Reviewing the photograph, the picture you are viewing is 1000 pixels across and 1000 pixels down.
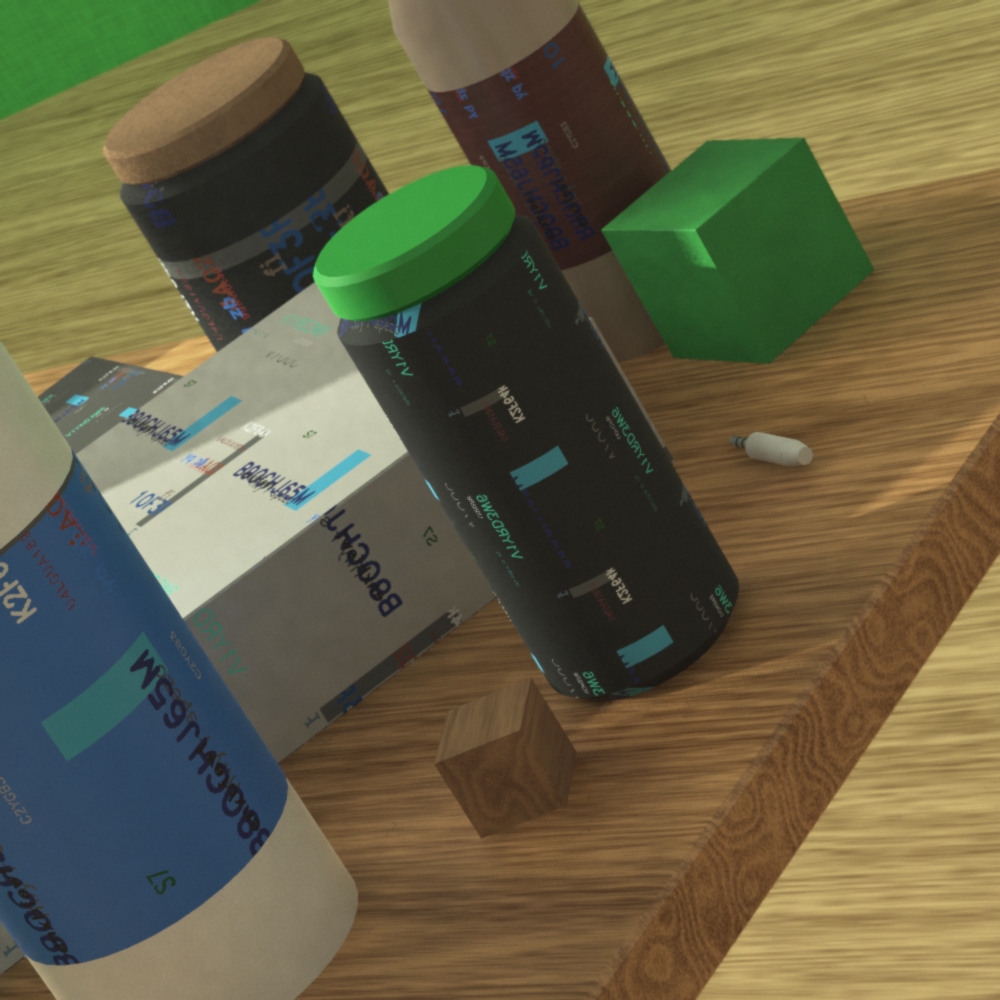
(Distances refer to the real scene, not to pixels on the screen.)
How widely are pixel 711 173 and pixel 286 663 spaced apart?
0.230 m

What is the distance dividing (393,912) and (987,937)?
1.190m

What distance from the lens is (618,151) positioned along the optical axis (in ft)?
3.922

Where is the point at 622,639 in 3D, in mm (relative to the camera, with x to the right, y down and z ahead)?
(35, 40, 993)

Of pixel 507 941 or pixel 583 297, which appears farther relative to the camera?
pixel 583 297

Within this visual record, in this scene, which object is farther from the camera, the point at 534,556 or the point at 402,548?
the point at 402,548

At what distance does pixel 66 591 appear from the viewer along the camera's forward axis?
91.3cm

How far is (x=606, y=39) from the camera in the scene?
3.997 meters

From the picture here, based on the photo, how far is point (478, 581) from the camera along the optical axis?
3.632ft

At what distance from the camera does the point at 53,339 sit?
13.457ft

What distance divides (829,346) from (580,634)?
19.5 cm

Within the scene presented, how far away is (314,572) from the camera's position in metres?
1.083

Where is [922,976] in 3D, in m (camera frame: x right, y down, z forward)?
(0.255, 0.288, 2.107)

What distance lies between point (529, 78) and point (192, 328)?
2719 mm

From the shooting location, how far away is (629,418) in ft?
3.236

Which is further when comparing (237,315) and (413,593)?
(237,315)

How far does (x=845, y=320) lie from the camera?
115.7cm
